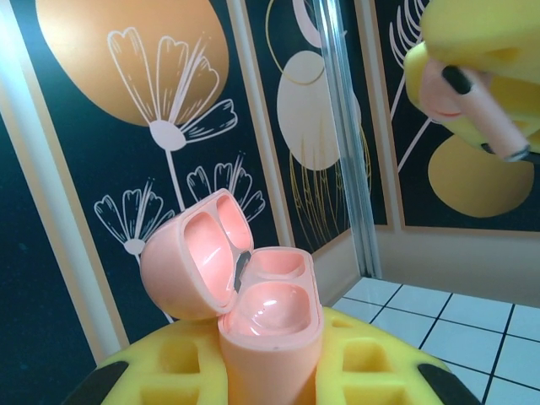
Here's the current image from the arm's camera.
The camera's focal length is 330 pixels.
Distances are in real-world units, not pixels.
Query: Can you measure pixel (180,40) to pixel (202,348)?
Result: About 51.4 centimeters
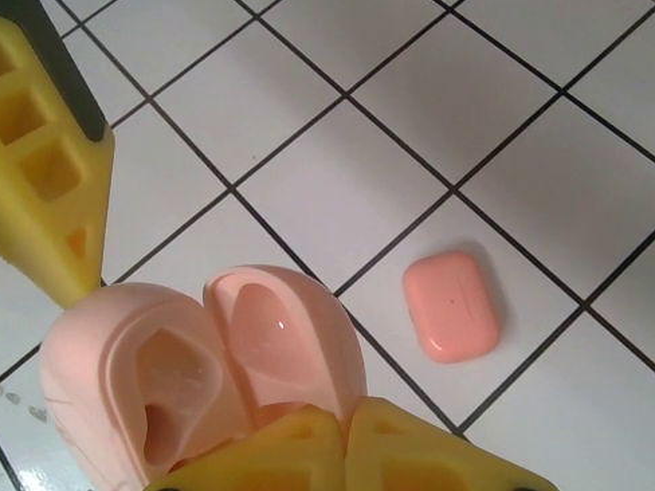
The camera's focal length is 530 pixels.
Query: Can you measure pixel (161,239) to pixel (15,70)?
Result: About 24.5 centimeters
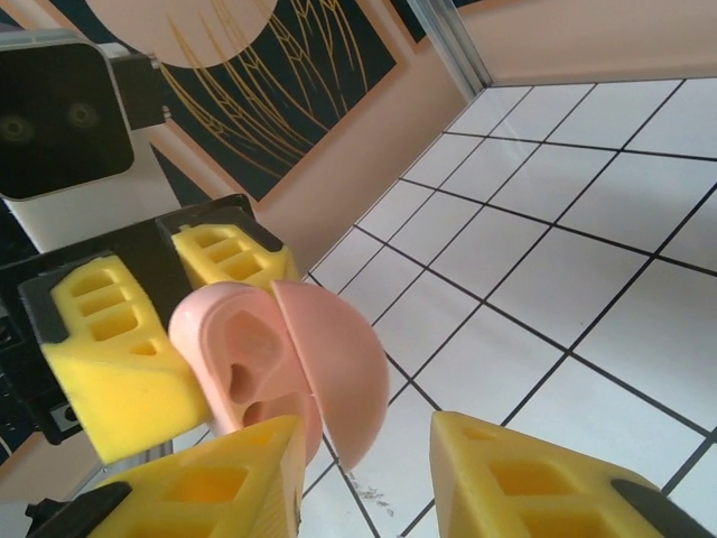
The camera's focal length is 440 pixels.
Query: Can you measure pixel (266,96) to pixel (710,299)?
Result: About 56.9 centimeters
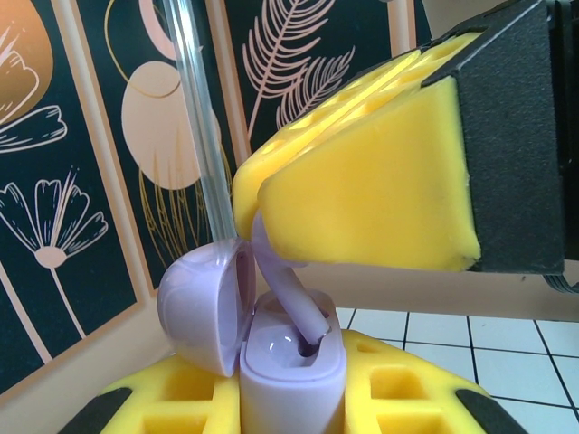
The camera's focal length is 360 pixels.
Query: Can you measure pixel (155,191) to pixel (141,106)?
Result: About 15.7 centimeters
